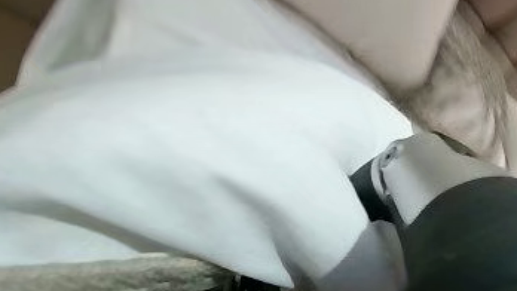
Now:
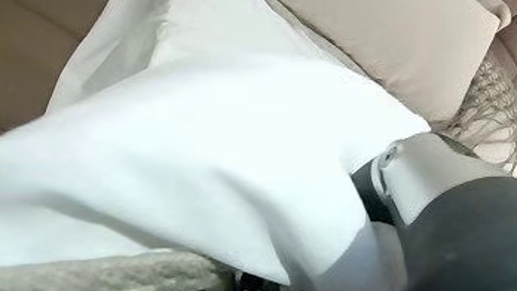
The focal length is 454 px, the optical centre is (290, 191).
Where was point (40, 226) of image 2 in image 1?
moved
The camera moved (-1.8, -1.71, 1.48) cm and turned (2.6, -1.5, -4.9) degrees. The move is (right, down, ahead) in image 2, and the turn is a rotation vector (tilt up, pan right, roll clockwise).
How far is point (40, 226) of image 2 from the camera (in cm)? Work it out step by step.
Match in image 1: it moved, so can't triangulate
Depth by eye: about 7.9 cm
